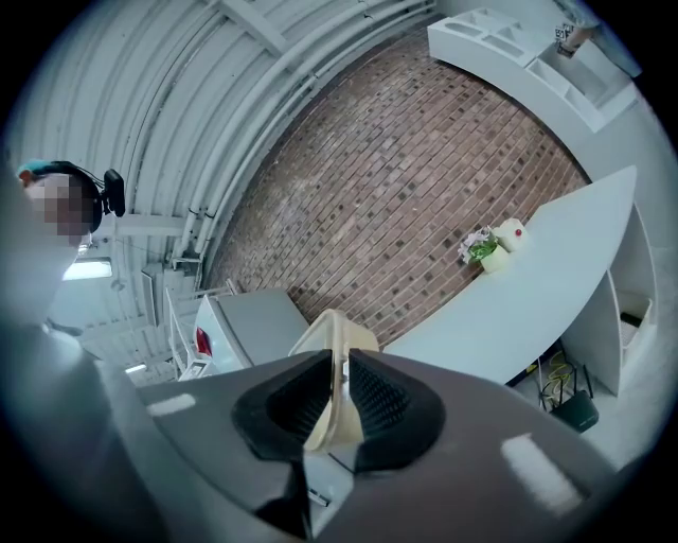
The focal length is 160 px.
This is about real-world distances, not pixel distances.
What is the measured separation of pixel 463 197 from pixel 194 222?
191.6cm

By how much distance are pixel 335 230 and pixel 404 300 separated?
55.4 cm

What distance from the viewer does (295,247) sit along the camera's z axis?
1.068 meters

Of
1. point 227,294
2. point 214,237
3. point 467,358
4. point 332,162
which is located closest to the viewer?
point 467,358

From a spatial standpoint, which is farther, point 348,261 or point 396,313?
point 348,261

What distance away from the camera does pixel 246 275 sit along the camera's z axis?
52.43 inches

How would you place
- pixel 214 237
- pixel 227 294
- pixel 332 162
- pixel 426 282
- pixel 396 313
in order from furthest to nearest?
pixel 214 237
pixel 227 294
pixel 332 162
pixel 396 313
pixel 426 282

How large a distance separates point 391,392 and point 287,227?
1154 millimetres

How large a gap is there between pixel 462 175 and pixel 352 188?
1.959ft

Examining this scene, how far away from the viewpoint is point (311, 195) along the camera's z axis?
0.980 m

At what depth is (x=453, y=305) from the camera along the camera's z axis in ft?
2.014

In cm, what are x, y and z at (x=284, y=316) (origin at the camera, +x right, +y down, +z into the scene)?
(-32.5, 26.4, 90.1)

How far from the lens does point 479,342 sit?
336 mm

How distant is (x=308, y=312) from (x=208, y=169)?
132.2cm

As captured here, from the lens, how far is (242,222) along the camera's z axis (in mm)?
1312

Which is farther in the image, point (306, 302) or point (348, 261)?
point (306, 302)

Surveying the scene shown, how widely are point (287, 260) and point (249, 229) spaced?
53.1cm

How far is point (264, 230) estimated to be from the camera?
1189mm

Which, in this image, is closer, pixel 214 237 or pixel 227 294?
pixel 227 294

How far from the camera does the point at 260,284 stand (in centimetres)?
125.7

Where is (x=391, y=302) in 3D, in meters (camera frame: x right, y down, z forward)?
(0.280, 0.167, 0.832)

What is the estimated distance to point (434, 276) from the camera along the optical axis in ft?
2.392

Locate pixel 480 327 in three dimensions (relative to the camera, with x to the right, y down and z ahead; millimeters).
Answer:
(423, 166, 376)
